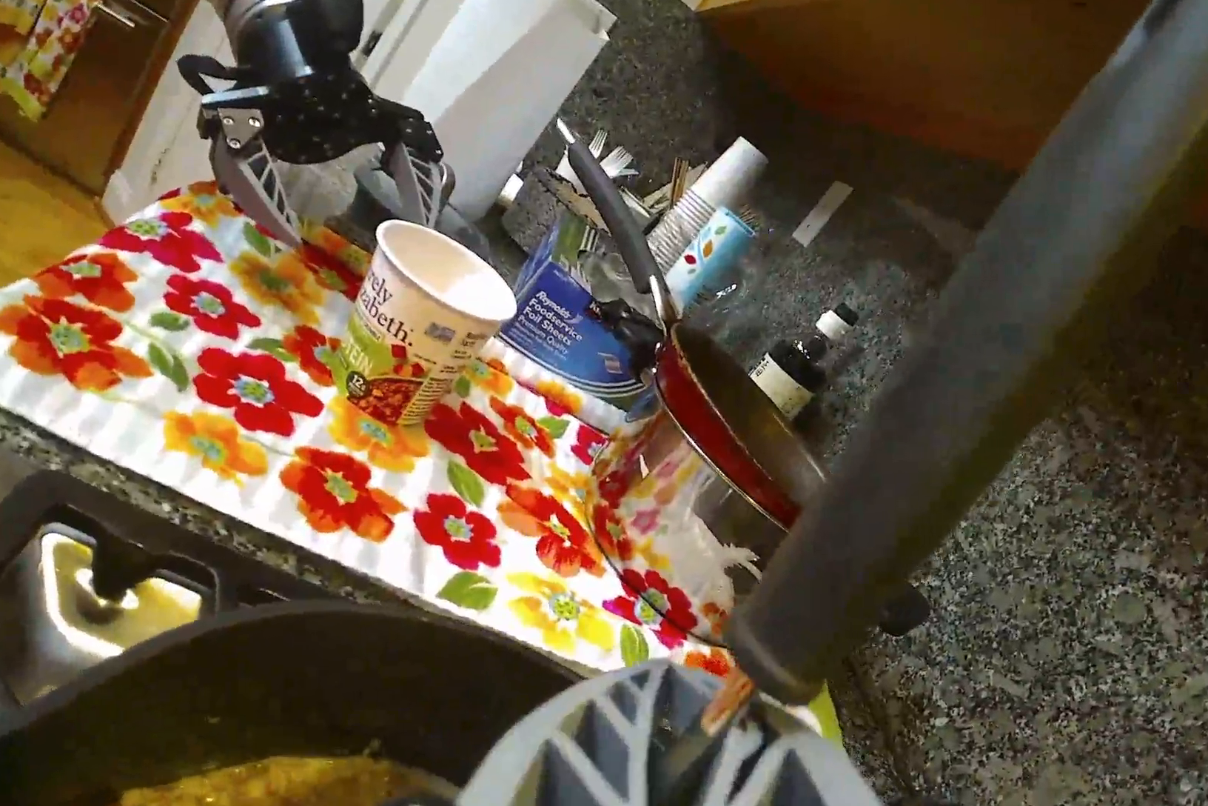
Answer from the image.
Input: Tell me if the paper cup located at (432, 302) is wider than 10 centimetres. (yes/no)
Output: No
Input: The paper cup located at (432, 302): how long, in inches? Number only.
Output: 4.5
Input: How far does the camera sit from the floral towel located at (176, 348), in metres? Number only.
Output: 0.342
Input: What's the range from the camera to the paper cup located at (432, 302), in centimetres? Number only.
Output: 37.9
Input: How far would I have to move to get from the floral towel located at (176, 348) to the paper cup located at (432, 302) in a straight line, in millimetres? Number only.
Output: 132
